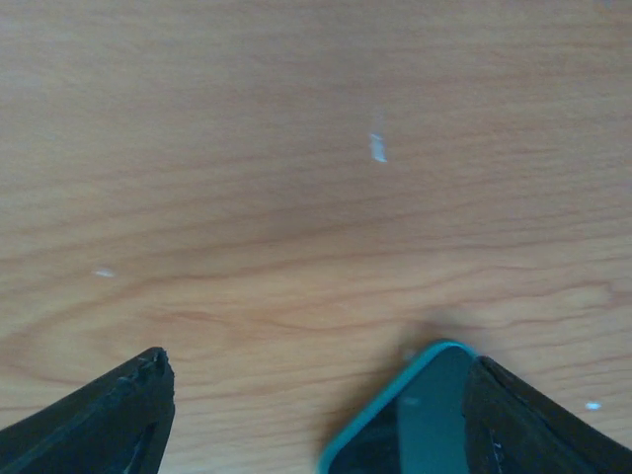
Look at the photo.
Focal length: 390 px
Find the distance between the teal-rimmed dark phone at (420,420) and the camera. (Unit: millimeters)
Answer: 137 millimeters
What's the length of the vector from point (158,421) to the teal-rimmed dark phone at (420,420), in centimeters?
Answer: 9.2 centimeters
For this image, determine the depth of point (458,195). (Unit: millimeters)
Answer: 152 millimeters
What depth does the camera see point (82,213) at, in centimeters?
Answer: 13.6 centimeters
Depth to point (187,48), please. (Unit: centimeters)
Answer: 14.4 centimeters
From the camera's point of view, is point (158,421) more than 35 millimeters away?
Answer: Yes
